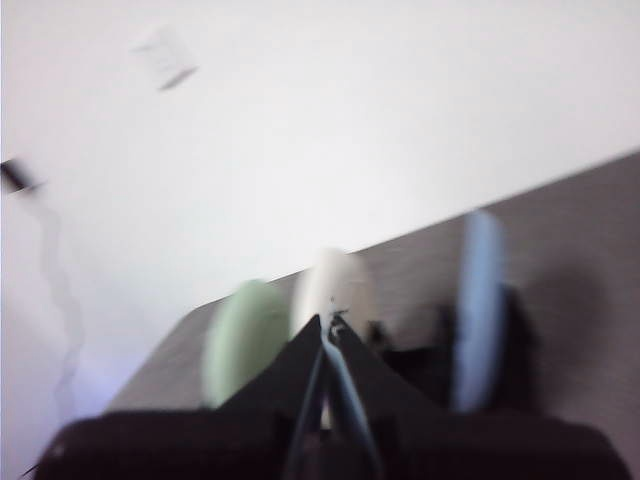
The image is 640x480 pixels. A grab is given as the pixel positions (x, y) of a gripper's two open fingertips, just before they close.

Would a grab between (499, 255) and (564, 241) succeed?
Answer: No

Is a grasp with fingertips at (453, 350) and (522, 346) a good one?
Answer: No

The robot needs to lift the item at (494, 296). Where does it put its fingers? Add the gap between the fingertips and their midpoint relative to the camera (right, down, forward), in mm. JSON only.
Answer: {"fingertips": [[457, 288], [526, 267]], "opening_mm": 59, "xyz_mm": [138, 34, 384]}

